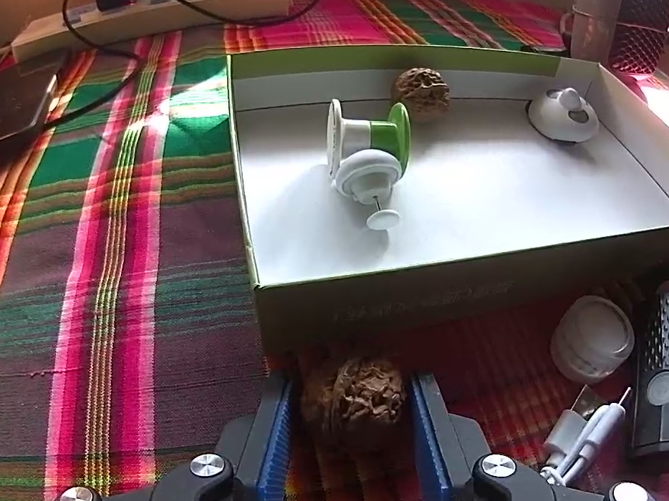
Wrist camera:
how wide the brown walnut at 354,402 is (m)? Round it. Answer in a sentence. To fit around the brown walnut at 354,402, the fingers should spread 0.03 m.
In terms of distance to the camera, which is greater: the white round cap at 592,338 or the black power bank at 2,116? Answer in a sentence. Of the pair the white round cap at 592,338 and the black power bank at 2,116, the one farther out is the black power bank.
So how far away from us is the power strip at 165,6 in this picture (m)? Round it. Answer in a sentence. The power strip at 165,6 has a depth from the camera of 0.29 m.
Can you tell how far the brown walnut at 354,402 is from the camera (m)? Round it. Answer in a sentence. The estimated depth of the brown walnut at 354,402 from the camera is 0.10 m.
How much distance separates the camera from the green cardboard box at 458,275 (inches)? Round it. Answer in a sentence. The green cardboard box at 458,275 appears at a camera distance of 5 in.
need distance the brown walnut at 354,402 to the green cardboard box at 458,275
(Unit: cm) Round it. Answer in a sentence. The direct distance between the brown walnut at 354,402 and the green cardboard box at 458,275 works out to 5 cm.
